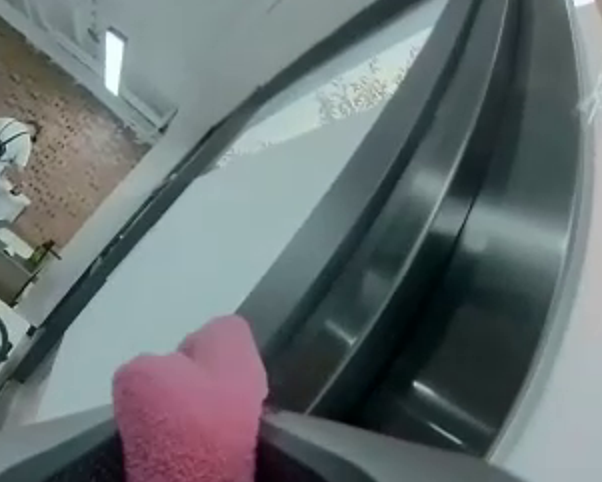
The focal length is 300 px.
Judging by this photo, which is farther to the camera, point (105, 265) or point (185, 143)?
point (185, 143)

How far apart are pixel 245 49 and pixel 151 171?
125.8 cm

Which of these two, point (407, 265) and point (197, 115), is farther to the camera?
point (197, 115)

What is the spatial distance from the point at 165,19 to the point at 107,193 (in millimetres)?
2092

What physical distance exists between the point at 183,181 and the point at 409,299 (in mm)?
1643

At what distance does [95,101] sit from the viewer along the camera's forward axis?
9.419 ft

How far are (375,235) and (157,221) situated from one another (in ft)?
5.18

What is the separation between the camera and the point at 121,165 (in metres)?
3.12

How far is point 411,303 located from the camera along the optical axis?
0.644 feet

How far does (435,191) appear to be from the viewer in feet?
0.72

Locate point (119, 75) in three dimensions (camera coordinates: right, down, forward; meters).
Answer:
(-1.549, -1.581, 2.231)

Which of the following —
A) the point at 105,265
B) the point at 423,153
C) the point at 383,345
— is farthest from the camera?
the point at 105,265

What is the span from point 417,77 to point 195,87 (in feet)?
8.77

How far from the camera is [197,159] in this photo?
1.66 m

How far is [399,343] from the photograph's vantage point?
0.633 ft

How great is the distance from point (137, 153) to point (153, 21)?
1.69 meters

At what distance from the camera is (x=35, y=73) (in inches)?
94.62

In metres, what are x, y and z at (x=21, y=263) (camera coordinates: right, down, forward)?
(-1.462, 0.115, 1.147)

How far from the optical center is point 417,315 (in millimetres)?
201

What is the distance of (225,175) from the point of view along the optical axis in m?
1.12

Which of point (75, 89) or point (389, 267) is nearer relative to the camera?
point (389, 267)

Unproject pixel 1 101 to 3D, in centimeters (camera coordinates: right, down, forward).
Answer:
(-331.6, -176.7, 219.2)

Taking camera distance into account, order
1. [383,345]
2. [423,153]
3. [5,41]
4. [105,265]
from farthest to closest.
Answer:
[5,41] → [105,265] → [423,153] → [383,345]
